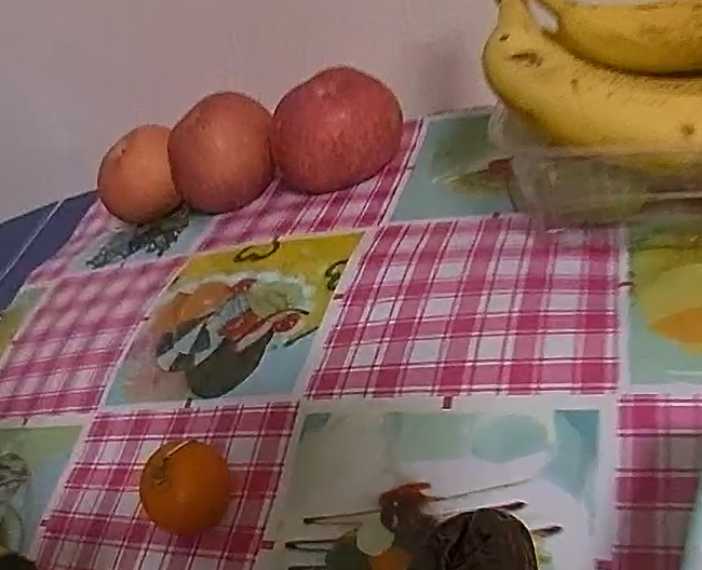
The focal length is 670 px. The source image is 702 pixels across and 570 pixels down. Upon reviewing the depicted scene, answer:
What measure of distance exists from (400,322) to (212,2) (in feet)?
0.997

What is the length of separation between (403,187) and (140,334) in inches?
6.52

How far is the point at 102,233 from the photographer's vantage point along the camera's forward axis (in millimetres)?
496

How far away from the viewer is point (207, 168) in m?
0.404

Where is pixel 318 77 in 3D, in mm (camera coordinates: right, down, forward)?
(-22, -126, 386)

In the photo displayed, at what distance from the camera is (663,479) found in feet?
0.603

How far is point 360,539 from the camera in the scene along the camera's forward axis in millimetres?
210

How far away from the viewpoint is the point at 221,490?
228 mm

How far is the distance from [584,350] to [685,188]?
0.267ft

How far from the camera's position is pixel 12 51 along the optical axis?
512 millimetres

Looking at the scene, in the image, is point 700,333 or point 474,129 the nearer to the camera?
point 700,333

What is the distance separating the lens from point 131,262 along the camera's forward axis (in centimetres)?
42.4

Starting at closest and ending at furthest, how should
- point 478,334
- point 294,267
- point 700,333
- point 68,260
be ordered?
1. point 700,333
2. point 478,334
3. point 294,267
4. point 68,260

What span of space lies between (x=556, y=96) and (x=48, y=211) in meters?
0.502

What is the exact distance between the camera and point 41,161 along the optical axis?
579 mm

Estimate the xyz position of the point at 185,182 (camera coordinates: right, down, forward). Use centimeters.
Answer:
(-10.6, -6.9, 41.8)

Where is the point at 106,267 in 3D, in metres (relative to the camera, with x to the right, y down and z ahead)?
(-0.166, -0.020, 0.433)

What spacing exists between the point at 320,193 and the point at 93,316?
15.3 centimetres

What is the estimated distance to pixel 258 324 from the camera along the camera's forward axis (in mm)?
313

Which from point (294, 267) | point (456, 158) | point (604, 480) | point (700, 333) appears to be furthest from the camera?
point (456, 158)

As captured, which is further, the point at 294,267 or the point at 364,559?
the point at 294,267

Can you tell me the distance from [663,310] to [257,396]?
16.8 centimetres
